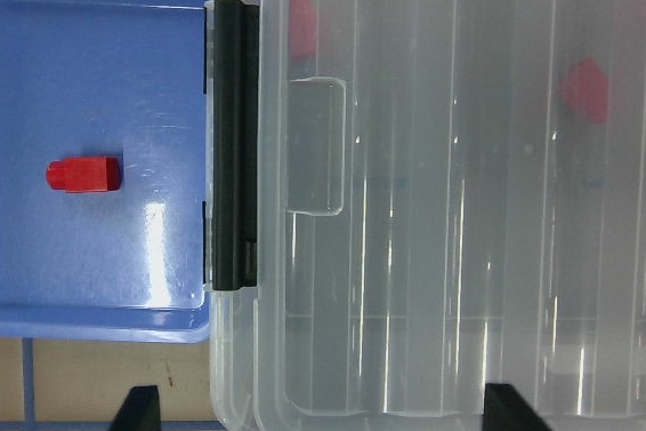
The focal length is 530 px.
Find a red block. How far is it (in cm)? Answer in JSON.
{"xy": [73, 175], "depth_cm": 46.4}
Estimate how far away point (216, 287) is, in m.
0.326
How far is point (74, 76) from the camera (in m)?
0.492
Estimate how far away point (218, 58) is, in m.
0.320
